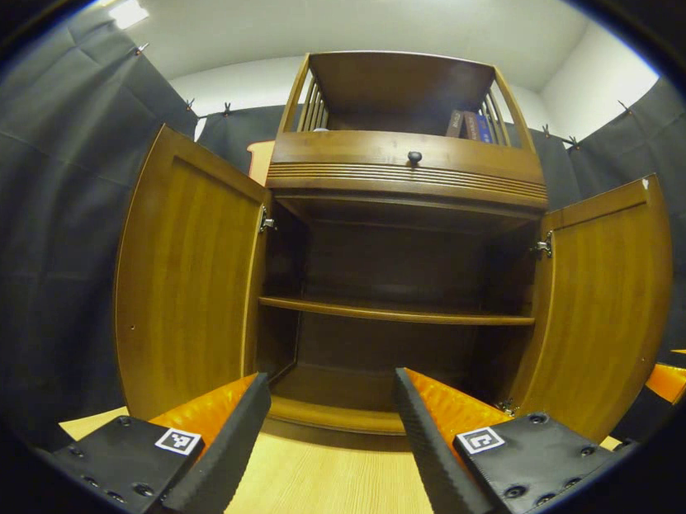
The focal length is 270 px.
shallower of the small black knob at pixel [414, 157] and the point at [278, 133]: the small black knob at pixel [414, 157]
the point at [332, 243] depth beyond the point at [265, 257]: 31.4 centimetres
farther from camera (the point at [295, 201] vs the point at [428, 364]): the point at [428, 364]
depth at the point at [467, 140]: 43.6 centimetres
